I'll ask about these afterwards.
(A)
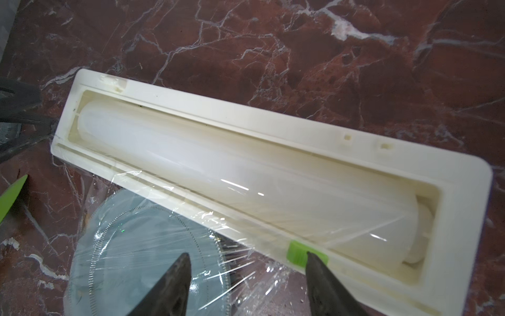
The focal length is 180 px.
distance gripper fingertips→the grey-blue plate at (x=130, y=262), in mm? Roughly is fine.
about 200 mm
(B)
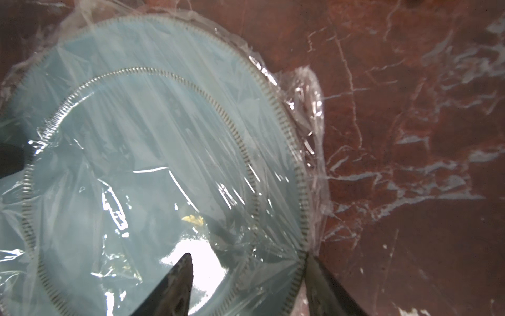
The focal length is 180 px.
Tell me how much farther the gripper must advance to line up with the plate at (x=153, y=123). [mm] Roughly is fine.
about 51 mm
